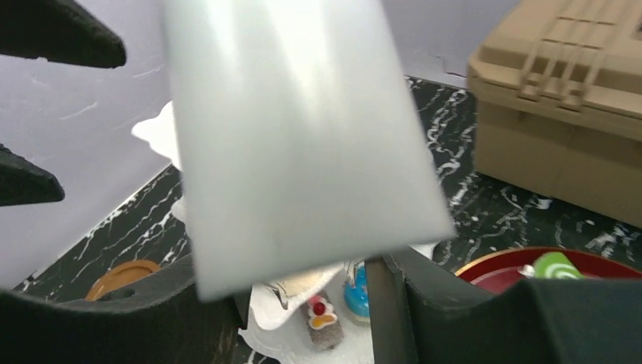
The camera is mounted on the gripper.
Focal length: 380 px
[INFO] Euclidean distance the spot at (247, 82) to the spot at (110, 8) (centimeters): 62.5
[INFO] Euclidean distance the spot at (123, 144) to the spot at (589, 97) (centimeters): 67.4
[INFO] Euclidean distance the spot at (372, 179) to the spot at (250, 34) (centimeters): 4.6
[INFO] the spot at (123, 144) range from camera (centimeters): 66.9
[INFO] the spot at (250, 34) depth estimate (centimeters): 9.2
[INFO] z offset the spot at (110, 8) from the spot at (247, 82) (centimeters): 49.2
